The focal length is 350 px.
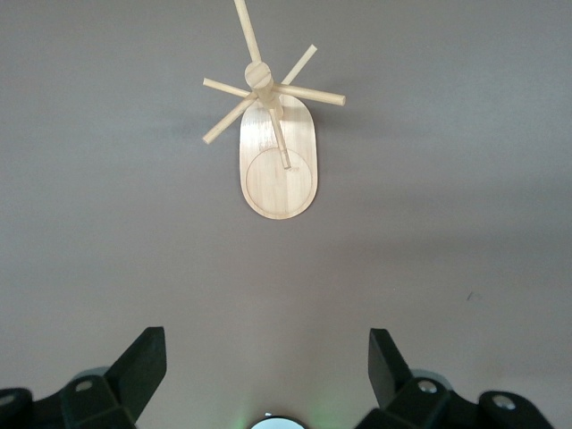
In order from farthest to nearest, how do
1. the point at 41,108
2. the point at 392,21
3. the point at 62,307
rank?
the point at 62,307, the point at 41,108, the point at 392,21

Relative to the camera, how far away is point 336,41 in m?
0.586

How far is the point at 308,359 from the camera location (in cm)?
68.9

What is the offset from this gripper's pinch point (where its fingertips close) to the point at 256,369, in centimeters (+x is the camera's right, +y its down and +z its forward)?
(-5.6, 24.2, 53.1)

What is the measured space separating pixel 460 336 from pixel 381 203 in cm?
31.1

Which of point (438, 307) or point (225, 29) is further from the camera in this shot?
point (438, 307)

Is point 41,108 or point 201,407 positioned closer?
point 41,108

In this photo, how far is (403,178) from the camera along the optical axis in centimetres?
62.3

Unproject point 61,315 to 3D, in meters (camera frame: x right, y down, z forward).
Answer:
(-0.454, 0.193, 0.684)

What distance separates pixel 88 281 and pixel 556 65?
931 millimetres

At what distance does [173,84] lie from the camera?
60.4cm

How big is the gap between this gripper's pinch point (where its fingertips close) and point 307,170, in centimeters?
47.6

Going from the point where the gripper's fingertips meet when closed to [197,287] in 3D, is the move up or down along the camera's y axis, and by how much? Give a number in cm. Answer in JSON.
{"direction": "down", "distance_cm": 7.1}

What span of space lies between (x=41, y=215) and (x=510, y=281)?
2.945 ft

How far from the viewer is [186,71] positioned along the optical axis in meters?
0.599

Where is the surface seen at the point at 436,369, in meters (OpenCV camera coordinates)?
(0.295, 0.302, 0.686)

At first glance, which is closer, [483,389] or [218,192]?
[218,192]

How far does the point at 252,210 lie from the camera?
639 millimetres

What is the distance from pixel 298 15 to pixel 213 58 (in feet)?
0.528

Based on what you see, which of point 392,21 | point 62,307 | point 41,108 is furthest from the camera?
point 62,307

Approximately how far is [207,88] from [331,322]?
48.9 cm

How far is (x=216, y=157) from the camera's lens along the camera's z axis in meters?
0.624

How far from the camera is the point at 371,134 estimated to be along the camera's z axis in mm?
611

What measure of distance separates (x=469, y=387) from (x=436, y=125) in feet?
1.710

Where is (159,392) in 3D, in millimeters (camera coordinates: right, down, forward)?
(-267, 361, 711)

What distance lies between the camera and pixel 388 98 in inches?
23.62

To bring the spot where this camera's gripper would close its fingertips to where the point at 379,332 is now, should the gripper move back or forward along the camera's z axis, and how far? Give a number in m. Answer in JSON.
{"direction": "back", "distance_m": 0.020}
